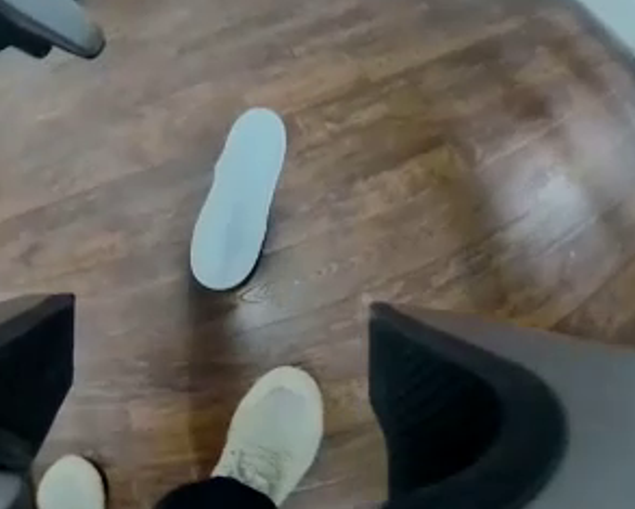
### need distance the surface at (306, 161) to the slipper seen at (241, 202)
13.9 cm

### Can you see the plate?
Nope

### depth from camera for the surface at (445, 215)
54.4 cm

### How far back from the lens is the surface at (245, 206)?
53.7 cm

